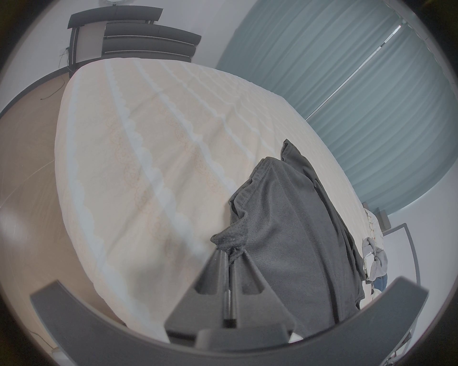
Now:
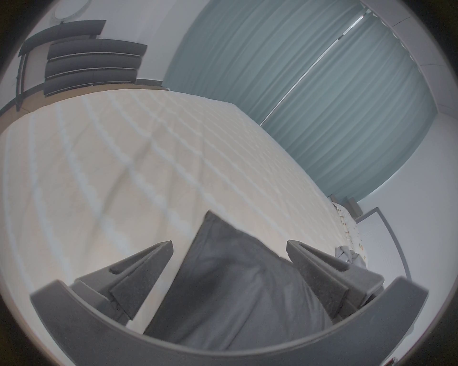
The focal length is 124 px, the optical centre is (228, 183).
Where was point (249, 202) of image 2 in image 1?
hidden
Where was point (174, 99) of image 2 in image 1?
[241, 83]
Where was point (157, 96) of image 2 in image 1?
[229, 77]
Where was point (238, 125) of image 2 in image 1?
[289, 114]
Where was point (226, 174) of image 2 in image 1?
[287, 138]
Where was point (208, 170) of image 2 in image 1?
[277, 131]
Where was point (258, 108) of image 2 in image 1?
[304, 104]
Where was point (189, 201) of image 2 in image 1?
[270, 140]
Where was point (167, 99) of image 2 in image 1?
[237, 81]
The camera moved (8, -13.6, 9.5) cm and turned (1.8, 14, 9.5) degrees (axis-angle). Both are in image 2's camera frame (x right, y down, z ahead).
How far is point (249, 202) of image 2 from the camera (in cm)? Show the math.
Same point in image 1: hidden, so can't triangulate
Estimated depth ≈ 30.1 cm
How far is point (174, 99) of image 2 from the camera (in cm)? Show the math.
Same point in image 1: (241, 83)
Lens distortion: too large to triangulate
Estimated depth ≈ 42.6 cm
